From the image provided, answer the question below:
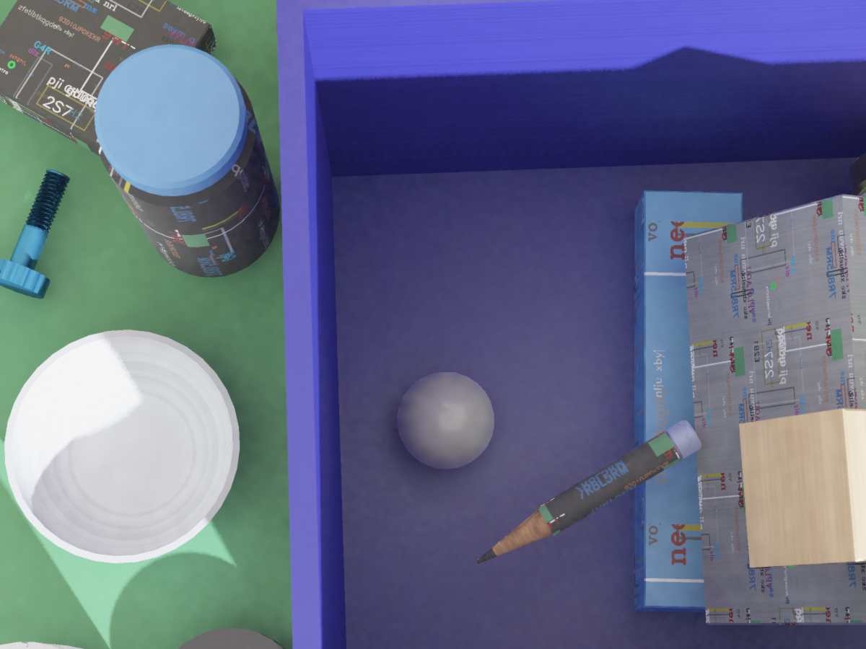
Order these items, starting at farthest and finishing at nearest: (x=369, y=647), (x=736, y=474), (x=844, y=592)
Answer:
(x=369, y=647) > (x=736, y=474) > (x=844, y=592)

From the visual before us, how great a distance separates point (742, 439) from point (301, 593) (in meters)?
0.173

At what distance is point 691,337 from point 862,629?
161 mm

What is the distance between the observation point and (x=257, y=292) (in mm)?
851

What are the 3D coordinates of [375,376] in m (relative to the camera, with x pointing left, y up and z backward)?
(0.026, -0.024, -0.840)

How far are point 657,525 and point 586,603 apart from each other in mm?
57

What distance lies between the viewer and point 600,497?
756 mm

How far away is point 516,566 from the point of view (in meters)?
0.824

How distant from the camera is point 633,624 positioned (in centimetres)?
82.0

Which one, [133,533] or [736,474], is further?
[133,533]

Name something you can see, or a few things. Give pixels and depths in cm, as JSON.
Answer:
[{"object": "ball", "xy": [445, 420], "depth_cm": 79.4}, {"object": "block", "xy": [805, 488], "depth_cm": 64.2}]

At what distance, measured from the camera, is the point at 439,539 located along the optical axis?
827 millimetres

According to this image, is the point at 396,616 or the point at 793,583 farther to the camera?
the point at 396,616

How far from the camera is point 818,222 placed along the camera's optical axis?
0.713m

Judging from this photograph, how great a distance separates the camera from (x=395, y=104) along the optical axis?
75.4cm

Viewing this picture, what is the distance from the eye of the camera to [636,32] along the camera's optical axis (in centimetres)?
68.1

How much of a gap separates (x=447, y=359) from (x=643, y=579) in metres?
0.136

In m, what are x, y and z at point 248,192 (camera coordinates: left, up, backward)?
(0.075, 0.054, -0.753)
